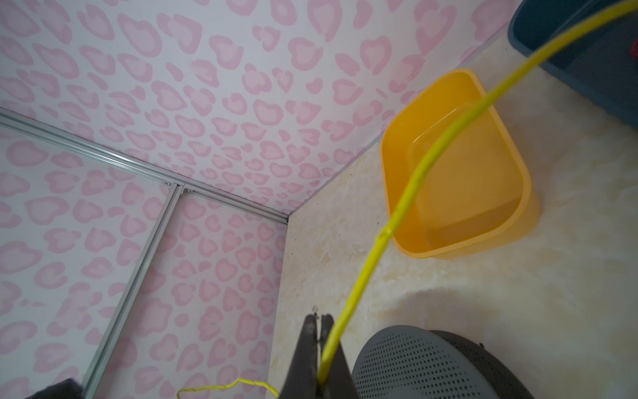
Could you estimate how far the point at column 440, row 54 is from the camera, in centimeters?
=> 40.8 centimeters
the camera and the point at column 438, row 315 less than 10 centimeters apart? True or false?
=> false
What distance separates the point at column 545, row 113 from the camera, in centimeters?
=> 26.5 centimeters
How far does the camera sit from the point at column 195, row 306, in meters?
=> 0.667 meters
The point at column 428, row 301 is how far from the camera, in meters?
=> 0.313 meters
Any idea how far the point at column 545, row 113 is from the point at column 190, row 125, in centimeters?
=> 69.2 centimeters
